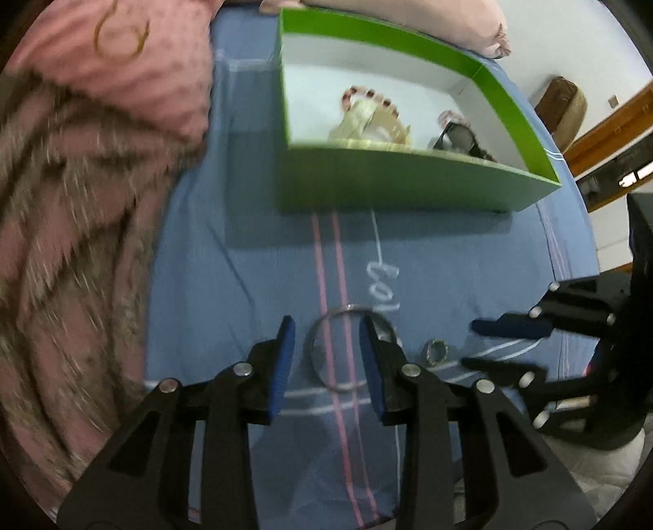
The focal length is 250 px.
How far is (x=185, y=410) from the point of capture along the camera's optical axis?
0.058m

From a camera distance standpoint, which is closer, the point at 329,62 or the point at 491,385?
the point at 491,385

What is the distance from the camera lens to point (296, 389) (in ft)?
0.461

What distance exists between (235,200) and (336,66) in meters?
0.202

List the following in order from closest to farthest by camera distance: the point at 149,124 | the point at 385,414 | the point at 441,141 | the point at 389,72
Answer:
the point at 385,414 < the point at 149,124 < the point at 441,141 < the point at 389,72

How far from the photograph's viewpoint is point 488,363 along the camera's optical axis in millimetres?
121

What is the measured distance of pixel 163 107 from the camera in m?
0.116

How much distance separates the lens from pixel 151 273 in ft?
0.435

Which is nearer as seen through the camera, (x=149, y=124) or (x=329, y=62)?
(x=149, y=124)

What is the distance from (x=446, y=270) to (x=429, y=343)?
0.202ft

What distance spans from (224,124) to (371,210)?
138mm

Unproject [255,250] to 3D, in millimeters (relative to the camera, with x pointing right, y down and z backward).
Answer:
(-45, -6, -157)

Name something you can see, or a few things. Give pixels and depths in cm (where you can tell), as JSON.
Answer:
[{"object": "pink knobbly blanket", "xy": [102, 82]}, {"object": "small ring", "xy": [427, 354]}, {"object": "thin silver bangle", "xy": [347, 309]}, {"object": "brown furry throw", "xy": [61, 245]}, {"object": "green box", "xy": [388, 179], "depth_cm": 14.1}]

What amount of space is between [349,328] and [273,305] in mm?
51

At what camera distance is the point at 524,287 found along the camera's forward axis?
0.702ft

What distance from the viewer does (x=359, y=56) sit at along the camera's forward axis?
8.43 inches

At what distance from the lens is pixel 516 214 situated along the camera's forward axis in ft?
0.787

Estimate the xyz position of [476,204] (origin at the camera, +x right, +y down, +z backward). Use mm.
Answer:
(137, -51, -196)
